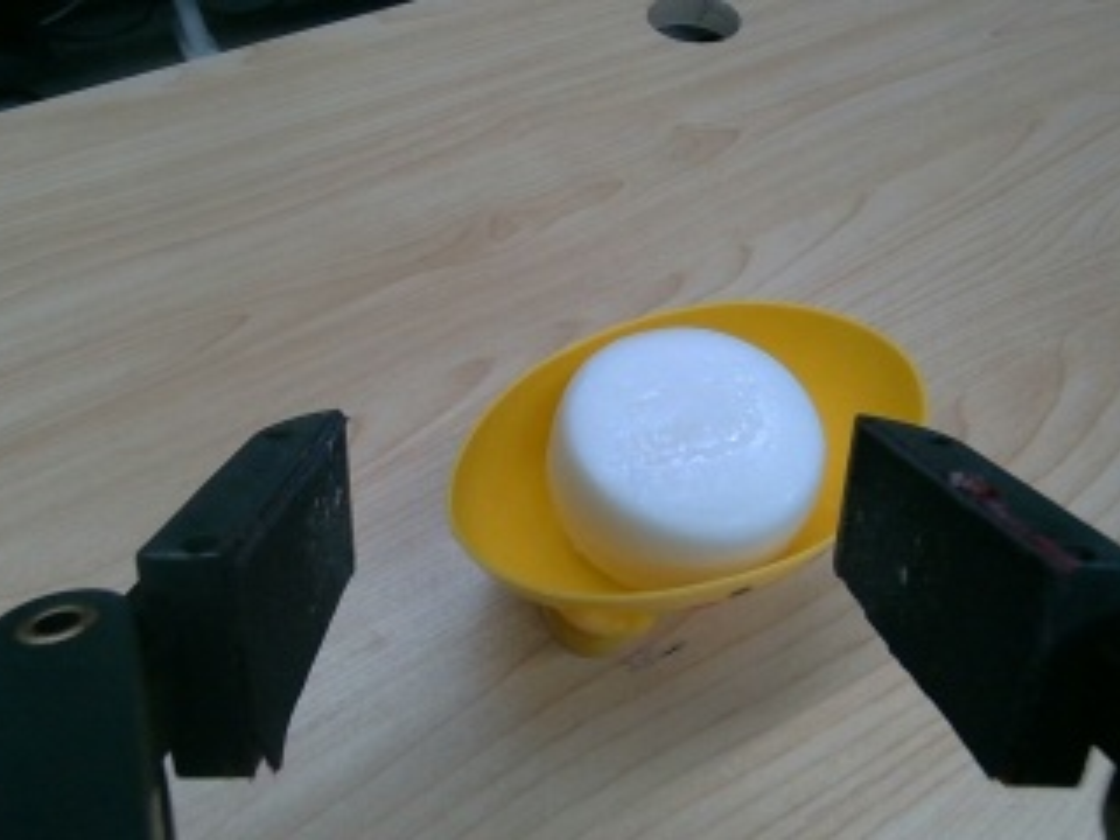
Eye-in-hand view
What distance is the yellow dish from the camera at? (Unit: mm) Tell me briefly.
From the viewpoint of this photo, the yellow dish is 205 mm away.
What would you say the width of the white soap is? (Unit: mm) Tell me briefly.
The span of the white soap from edge to edge is 65 mm.
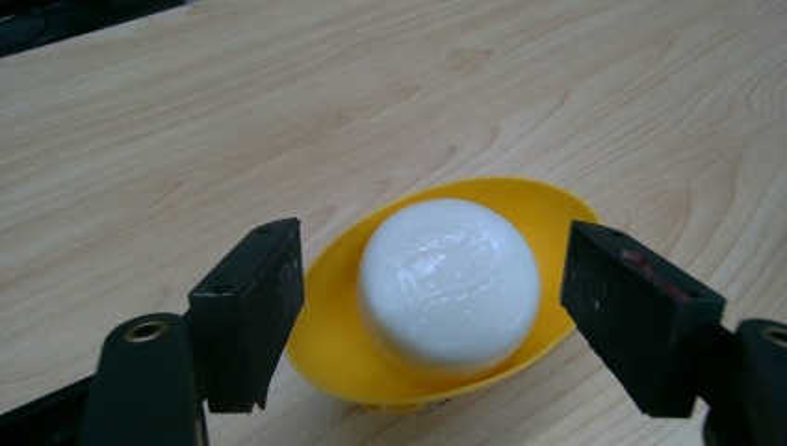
What distance is the yellow dish from the camera at? (Unit: mm) Tell me briefly.
From the viewpoint of this photo, the yellow dish is 143 mm away.
